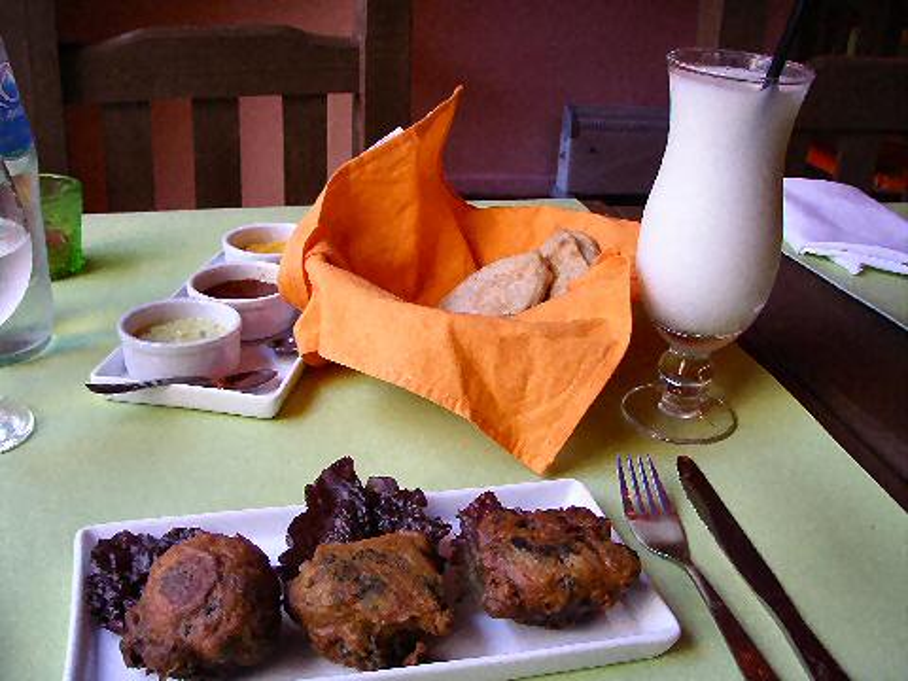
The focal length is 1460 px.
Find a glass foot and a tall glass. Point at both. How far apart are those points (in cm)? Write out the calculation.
Glass foot: at (674, 422), depth ~ 80.9 cm
Tall glass: at (710, 231), depth ~ 78.4 cm
Gap in the image plane ~ 10.5 cm
Depth gap = 80.9 - 78.4 = 2.5 cm
Total distance = sqrt(gap in the image plane**2 + depth gap**2) = sqrt(10.5**2 + 2.5**2) = 10.8 cm
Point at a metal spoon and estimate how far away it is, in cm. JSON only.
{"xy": [190, 381], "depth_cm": 79.5}
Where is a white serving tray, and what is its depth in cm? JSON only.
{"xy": [212, 396], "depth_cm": 78.7}
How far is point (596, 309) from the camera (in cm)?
78.9
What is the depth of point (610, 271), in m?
0.804
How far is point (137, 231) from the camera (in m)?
1.040
